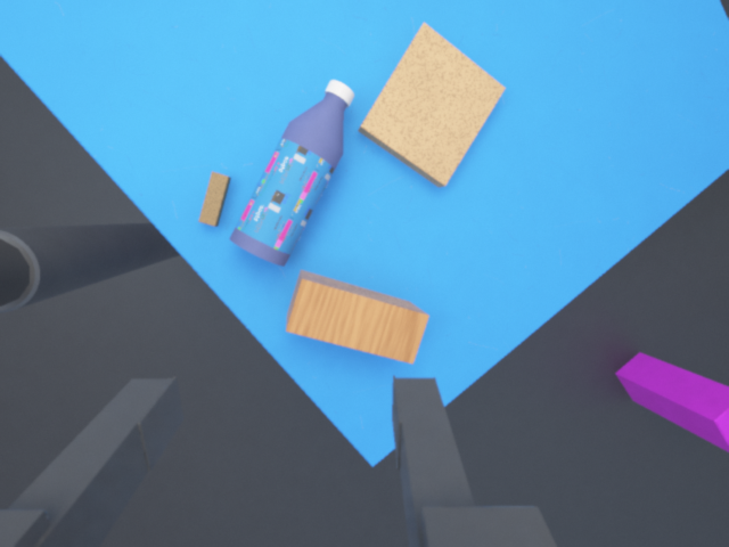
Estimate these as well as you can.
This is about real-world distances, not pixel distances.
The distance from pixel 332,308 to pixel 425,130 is 23.6 centimeters.
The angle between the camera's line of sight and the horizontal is 77 degrees.
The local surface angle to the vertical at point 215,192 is 90 degrees.
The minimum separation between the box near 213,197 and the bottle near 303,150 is 2.3 centimeters.
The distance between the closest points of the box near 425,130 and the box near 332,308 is 15.0 centimeters.
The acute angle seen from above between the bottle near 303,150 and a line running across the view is 62 degrees.
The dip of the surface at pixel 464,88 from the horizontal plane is 0 degrees.
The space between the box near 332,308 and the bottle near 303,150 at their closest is 2.0 centimeters.
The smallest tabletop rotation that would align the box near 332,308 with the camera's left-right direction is 18 degrees.
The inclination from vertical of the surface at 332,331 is 90 degrees.
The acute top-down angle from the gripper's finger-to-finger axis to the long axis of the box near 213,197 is 73 degrees.
